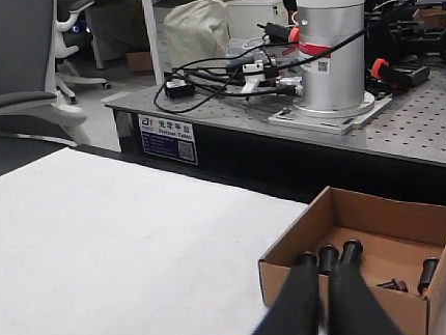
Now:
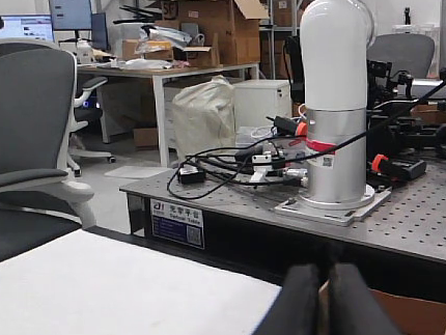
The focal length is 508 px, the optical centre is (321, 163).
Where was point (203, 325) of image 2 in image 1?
[197, 238]
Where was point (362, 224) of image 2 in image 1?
[361, 132]
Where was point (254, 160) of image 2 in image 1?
[245, 69]
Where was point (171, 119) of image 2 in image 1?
[164, 42]
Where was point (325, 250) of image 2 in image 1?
[322, 160]
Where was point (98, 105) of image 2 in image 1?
[88, 29]
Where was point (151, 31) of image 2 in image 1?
out of view
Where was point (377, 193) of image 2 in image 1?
[377, 100]
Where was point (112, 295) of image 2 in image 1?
[101, 211]
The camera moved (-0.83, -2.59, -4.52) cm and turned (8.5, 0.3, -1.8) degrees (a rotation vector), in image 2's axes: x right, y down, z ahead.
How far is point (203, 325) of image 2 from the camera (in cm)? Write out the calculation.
In image 1: (197, 238)
Lens distortion: small
With the camera's turn undone = (197, 238) rotated by (-8.5, -0.3, 1.8) degrees = (186, 313)
Parallax in x = 186 - 203 = -17 px
Pixels from centre = 186 - 321 = -135 px
Depth = (focal length · move right - pixels from centre · move ahead) / parallax = (508 · (-0.83) - (-135) · (-4.52)) / (-17) = (-421.64 - 610.2) / (-17) = -1031.84 / (-17) = 60.7 cm
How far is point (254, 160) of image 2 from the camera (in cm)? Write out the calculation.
In image 1: (245, 69)
Lens distortion: small
With the camera's turn undone = (245, 69) rotated by (-8.5, -0.3, 1.8) degrees = (245, 143)
Parallax in y = 143 - 160 = -17 px
Pixels from centre = 143 - 163 = -20 px
Depth = (focal length · move down - pixels from centre · move ahead) / parallax = (508 · (-2.59) - (-20) · (-4.52)) / (-17) = (-1315.72 - 90.4) / (-17) = -1406.12 / (-17) = 82.7 cm
